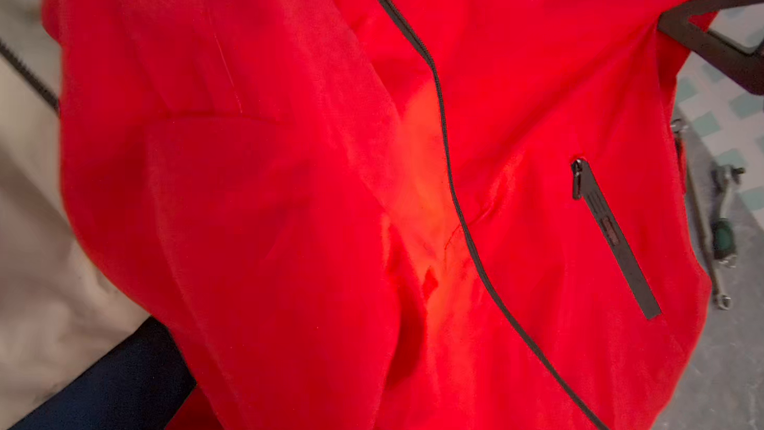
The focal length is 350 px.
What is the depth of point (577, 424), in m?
0.23
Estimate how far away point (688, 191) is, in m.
0.47
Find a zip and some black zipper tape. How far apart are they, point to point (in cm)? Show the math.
Zip: at (585, 184), depth ≈ 24.7 cm
Black zipper tape: at (383, 1), depth ≈ 17.5 cm
Gap across the image ≈ 17.1 cm
Depth gap = 24.7 − 17.5 = 7.2 cm
Straight-line distance = √(gap across the image² + depth gap²) = √(17.1² + 7.2²) = 18.6 cm
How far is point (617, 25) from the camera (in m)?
0.22
